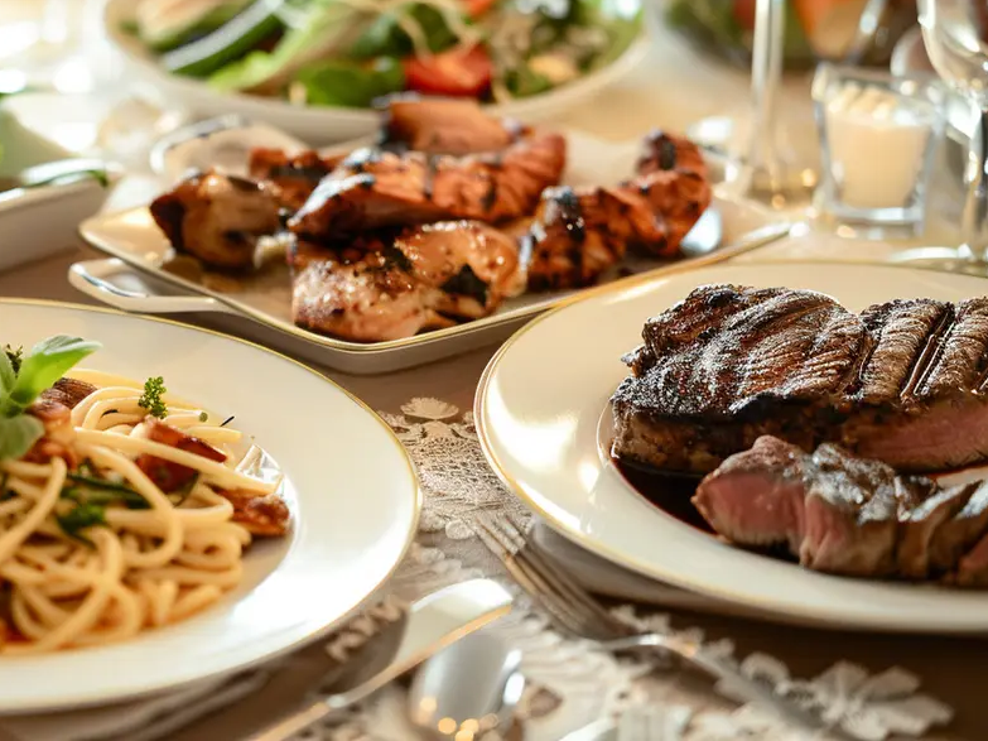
Q1. So how long's the glass votive holder? Answer in inches.
A1. 2.7 inches end to end.

Q2. How wide is the glass votive holder from the gripper's point of view? Answer in inches.
A2. My estimate is 1.9 inches.

